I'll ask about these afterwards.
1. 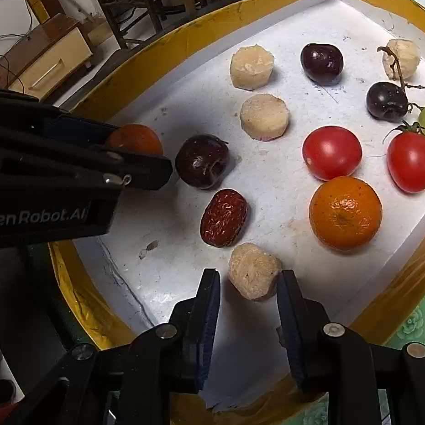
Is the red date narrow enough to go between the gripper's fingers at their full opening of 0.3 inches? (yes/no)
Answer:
No
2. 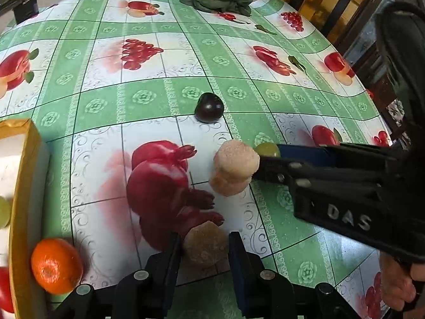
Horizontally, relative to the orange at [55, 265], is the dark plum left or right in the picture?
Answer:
right
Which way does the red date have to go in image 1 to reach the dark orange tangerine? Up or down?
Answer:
up
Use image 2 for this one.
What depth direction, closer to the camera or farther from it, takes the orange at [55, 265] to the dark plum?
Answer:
farther
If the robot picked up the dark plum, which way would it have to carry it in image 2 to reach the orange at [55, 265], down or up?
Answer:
down
